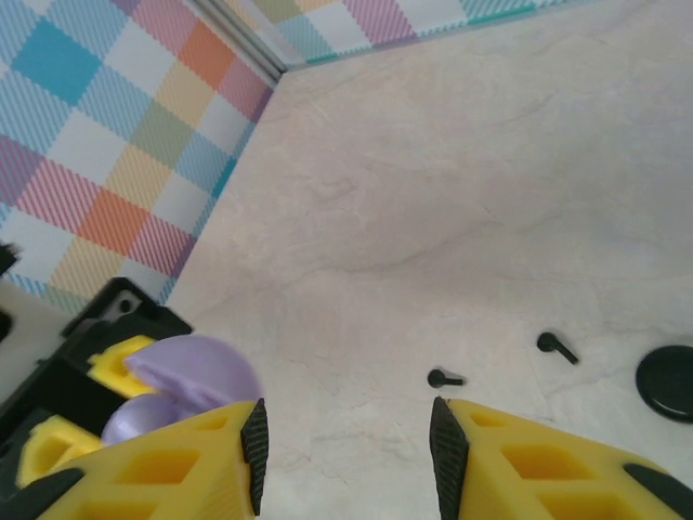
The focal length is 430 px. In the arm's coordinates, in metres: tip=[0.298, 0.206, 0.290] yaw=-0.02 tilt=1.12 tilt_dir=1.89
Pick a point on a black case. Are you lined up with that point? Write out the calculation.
Black case: pixel (668, 381)
Going straight down, the gripper lands at: (579, 488)
Offset right in the image: about 0.071 m
Offset up in the image: about 0.056 m
Image right, in the arm's axes = (cos(yaw), sin(yaw)) = (cos(-0.02), sin(-0.02)) = (1.000, -0.020)
Image up, in the arm's axes = (-sin(yaw), cos(yaw)) = (0.020, 1.000)
Move = offset right * image right + offset up * image up = 0.071 * (1.000, -0.020) + 0.056 * (0.020, 1.000) = (0.072, 0.055) m
New position = tip + move = (0.298, 0.206) + (0.072, 0.055) = (0.370, 0.261) m
Length of the move = sqrt(0.072^2 + 0.055^2) = 0.091 m
Lined up (within 0.02 m)? 0.091 >= 0.02, so no
